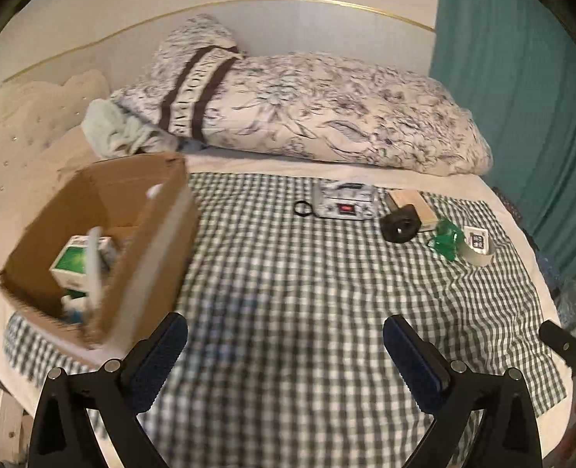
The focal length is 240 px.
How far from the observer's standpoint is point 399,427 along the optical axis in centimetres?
18.2

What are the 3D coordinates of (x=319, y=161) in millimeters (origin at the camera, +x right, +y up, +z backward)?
(83, 189, -599)

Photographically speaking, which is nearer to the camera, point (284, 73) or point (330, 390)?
point (330, 390)

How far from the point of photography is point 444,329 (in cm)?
27.0

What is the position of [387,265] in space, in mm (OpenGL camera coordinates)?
(161, -49, -360)

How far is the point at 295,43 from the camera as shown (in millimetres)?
834

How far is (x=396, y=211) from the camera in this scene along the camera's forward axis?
39.2 centimetres

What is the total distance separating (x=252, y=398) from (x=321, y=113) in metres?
0.555

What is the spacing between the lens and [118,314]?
0.151 metres

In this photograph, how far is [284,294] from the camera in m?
0.314

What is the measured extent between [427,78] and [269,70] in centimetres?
62.4

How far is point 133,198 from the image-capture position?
1.149ft

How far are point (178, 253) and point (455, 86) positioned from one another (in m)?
1.533

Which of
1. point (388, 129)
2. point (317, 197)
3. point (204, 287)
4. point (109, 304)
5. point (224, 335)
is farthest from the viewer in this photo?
point (388, 129)

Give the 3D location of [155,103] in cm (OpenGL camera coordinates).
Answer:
(-33.0, 33.5, -46.9)

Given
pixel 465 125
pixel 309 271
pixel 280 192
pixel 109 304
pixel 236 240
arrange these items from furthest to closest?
pixel 465 125 > pixel 280 192 > pixel 236 240 > pixel 309 271 > pixel 109 304

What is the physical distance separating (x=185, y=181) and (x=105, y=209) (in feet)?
0.697

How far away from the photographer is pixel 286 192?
0.488 meters

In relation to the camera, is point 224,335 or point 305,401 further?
point 224,335

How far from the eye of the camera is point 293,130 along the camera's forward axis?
502 millimetres

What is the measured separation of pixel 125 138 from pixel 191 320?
0.584 m

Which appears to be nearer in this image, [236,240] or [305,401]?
[305,401]

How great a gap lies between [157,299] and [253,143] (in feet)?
1.372
